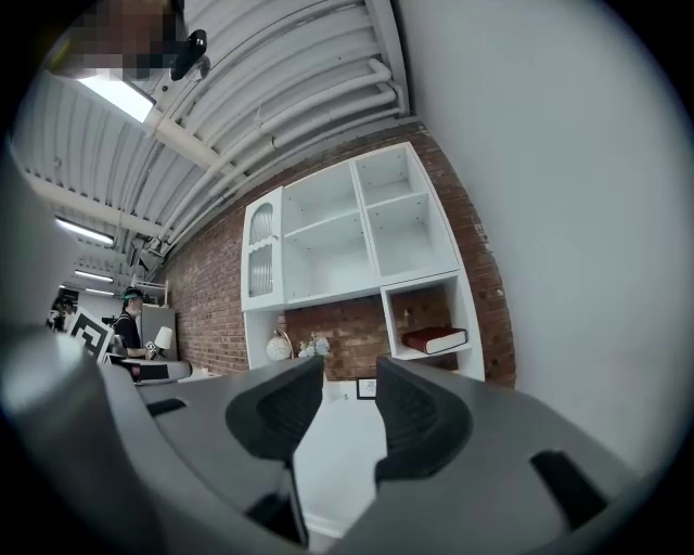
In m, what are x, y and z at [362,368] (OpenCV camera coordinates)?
(0.069, 0.485, 0.830)

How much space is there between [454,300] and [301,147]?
1530mm

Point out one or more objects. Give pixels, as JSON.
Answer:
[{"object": "person", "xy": [128, 322]}]

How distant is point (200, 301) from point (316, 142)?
2025mm

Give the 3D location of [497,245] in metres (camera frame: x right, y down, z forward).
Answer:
(0.741, -0.169, 0.657)

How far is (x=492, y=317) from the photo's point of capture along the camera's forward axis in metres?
0.661

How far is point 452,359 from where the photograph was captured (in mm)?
693

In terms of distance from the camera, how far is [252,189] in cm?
146.8

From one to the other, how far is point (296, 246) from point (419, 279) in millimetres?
630

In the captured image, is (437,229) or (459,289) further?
(437,229)

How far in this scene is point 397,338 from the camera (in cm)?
60.0

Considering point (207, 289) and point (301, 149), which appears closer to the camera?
point (301, 149)

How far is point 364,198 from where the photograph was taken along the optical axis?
2.160ft

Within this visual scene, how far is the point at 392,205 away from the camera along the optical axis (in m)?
0.632

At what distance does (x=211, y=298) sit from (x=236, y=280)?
47.5 cm

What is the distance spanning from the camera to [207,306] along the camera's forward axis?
4.608ft

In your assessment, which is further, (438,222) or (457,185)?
(457,185)

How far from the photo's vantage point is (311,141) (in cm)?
108.8
